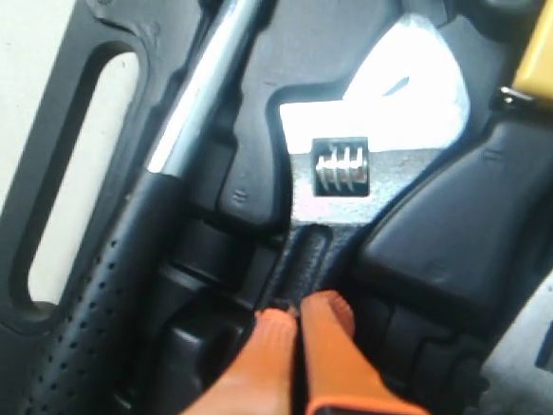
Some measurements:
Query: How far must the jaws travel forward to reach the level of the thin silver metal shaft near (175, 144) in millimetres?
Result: 32
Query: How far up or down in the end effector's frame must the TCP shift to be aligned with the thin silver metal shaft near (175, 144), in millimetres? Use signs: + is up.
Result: 42
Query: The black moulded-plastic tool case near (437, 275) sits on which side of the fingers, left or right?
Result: right
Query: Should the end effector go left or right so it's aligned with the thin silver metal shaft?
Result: left
